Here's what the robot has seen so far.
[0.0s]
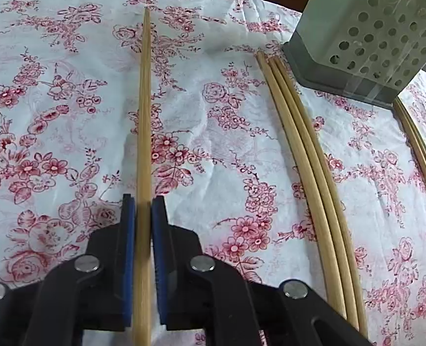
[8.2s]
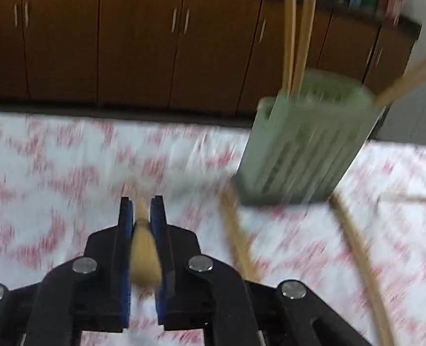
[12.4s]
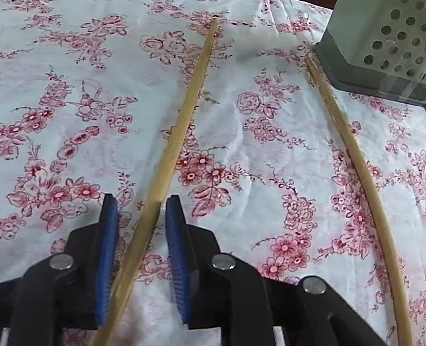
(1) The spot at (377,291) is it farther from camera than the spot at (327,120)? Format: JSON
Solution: {"answer": false}
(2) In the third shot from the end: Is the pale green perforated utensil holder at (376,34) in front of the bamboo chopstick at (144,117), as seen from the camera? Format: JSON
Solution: {"answer": false}
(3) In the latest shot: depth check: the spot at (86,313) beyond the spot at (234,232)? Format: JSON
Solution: {"answer": false}
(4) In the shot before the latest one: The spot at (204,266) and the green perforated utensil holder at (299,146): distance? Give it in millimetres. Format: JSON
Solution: {"answer_mm": 223}
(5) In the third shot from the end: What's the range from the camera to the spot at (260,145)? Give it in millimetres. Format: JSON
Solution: {"answer_mm": 172}
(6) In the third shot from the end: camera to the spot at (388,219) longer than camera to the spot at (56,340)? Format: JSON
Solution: {"answer": true}
